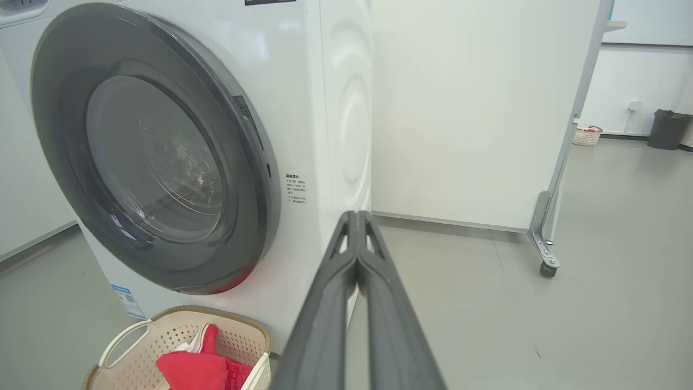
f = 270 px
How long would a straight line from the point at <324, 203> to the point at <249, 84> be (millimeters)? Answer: It comes to 192 mm.
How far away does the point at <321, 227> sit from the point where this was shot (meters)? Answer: Roughly 0.424 m from the viewpoint.
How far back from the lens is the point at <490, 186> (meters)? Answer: Approximately 0.933 m.
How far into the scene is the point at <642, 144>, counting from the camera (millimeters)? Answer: It's 2479 mm away.
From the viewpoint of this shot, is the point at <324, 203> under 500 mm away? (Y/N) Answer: Y.
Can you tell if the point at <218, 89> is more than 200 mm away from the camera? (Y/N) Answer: Y.
